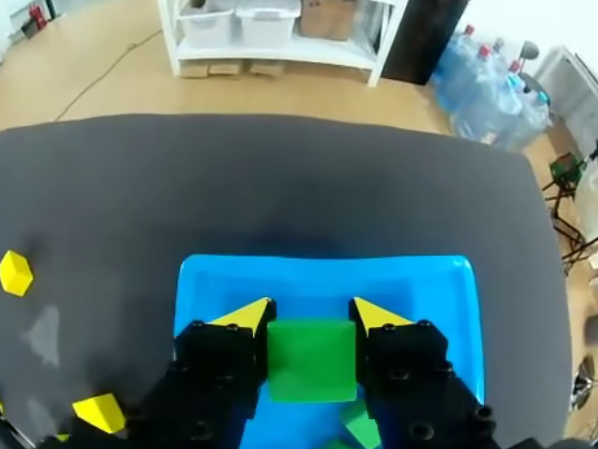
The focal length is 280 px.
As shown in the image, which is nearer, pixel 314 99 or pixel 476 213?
pixel 476 213

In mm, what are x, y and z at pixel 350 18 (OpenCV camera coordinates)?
(246, -1052, 1099)

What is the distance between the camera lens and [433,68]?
1.258m

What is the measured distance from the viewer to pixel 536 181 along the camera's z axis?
28.0cm

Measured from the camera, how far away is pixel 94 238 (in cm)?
20.4

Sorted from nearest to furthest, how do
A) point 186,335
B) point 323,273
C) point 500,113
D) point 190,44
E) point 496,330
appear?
point 186,335, point 323,273, point 496,330, point 500,113, point 190,44

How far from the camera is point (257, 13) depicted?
0.974 m

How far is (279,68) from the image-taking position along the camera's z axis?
127.5 cm

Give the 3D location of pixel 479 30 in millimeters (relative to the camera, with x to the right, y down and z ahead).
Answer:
(1115, -1210, 1115)

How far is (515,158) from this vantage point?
11.38 inches

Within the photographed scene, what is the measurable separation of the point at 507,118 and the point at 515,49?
0.756 m

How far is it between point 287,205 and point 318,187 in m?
0.033

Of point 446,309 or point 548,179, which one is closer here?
point 446,309

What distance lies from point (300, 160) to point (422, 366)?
214 mm

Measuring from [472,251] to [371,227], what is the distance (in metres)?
0.110

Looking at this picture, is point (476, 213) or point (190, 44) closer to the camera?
point (476, 213)

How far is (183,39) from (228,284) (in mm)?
1585

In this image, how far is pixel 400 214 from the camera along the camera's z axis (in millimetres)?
239

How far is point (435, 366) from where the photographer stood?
0.066 metres

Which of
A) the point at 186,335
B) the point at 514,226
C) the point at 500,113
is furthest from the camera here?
the point at 500,113

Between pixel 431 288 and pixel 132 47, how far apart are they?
221.0 centimetres

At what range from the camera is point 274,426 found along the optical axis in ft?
0.526

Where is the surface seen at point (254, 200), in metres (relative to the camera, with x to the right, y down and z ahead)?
(-0.038, -0.020, 0.232)
